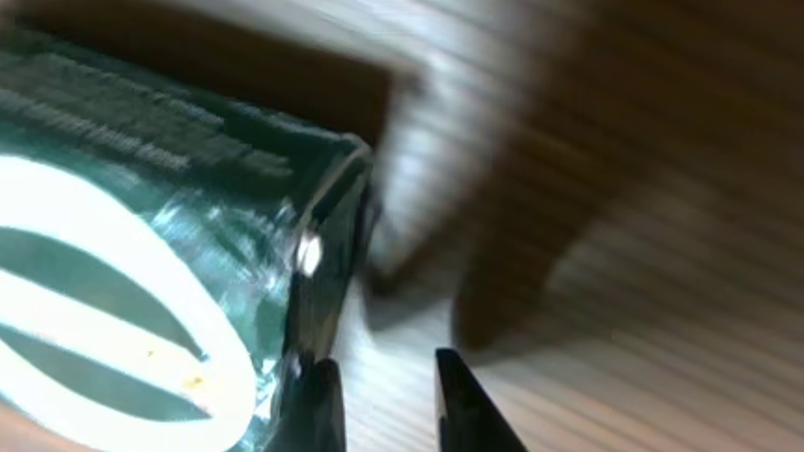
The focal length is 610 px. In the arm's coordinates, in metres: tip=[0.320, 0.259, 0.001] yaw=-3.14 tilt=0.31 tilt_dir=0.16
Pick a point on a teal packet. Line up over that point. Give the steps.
Teal packet: at (131, 211)
Going straight down, the gripper lands at: (388, 354)
Offset right in the picture ≈ -0.024 m
Offset up in the picture ≈ 0.039 m
Picture right, in the arm's axes = (cos(yaw), sin(yaw)) = (cos(-3.14), sin(-3.14)) = (-1.000, -0.002)
Picture up, in the arm's axes = (-sin(yaw), cos(yaw)) = (0.002, -1.000)
Move = offset right · picture right + offset up · picture up = -0.024 · (-1.000, -0.002) + 0.039 · (0.002, -1.000) = (0.024, -0.039) m
Goal = tip + move = (0.320, 0.259) + (0.024, -0.039) = (0.344, 0.220) m
Distance to move = √(0.024² + (-0.039)²) = 0.046 m
Lined up to begin with (within 0.02 m)? 0.046 ≥ 0.02, so no
